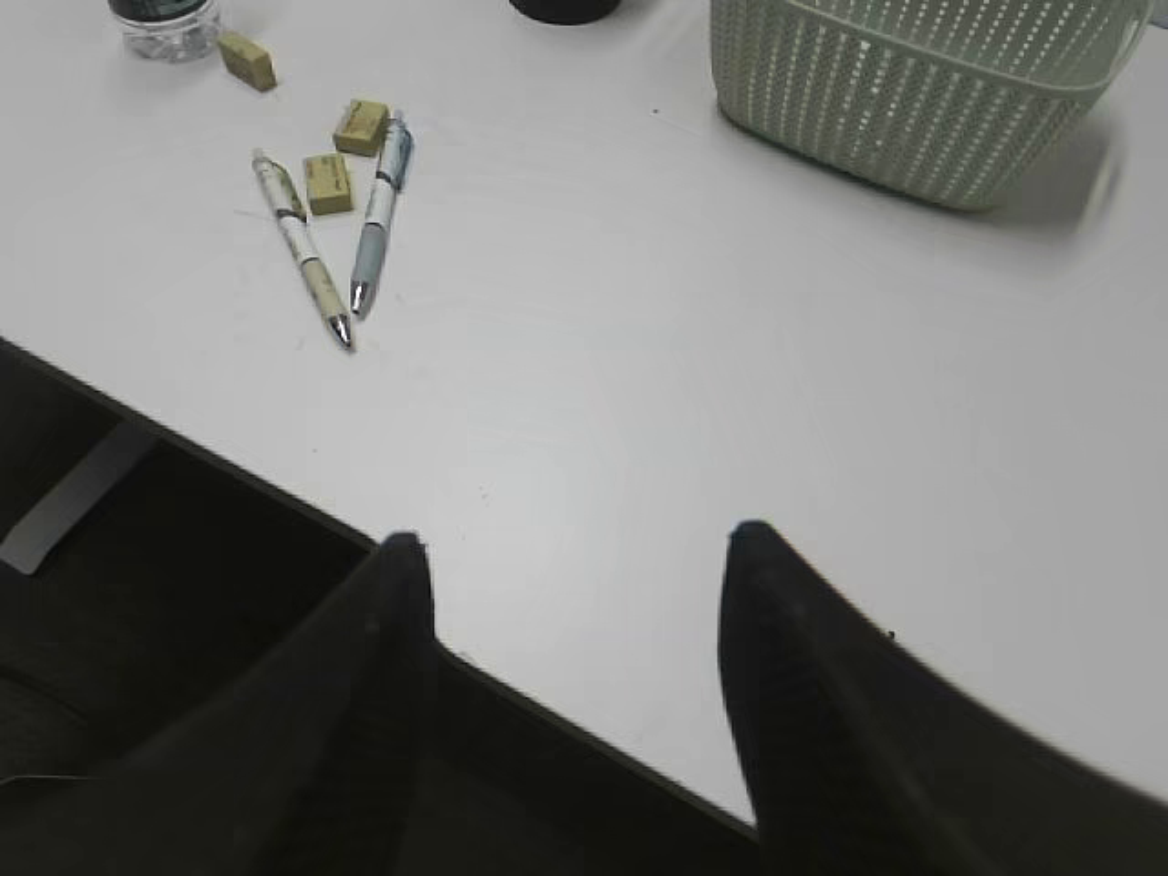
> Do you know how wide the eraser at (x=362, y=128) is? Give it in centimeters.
2.4
